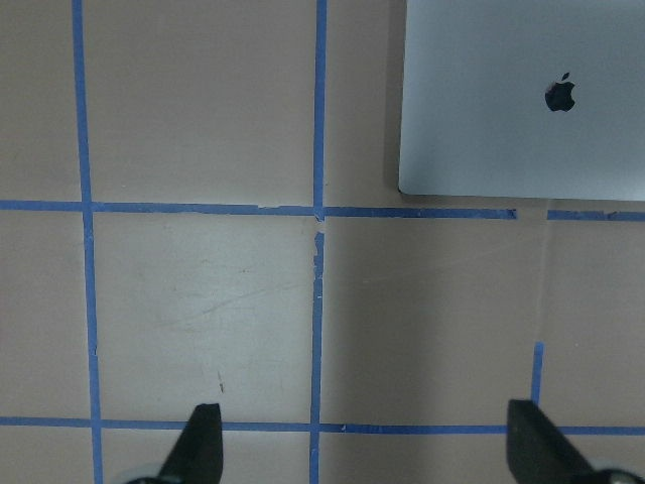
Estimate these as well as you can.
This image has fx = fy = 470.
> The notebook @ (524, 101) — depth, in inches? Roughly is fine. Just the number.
18
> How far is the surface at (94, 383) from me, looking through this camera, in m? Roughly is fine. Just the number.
0.51
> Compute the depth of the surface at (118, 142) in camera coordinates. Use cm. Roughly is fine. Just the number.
47
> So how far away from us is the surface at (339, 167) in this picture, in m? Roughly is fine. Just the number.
0.48
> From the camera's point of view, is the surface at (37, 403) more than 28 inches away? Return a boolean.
False
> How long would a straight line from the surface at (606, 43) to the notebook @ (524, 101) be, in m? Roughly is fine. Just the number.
0.10
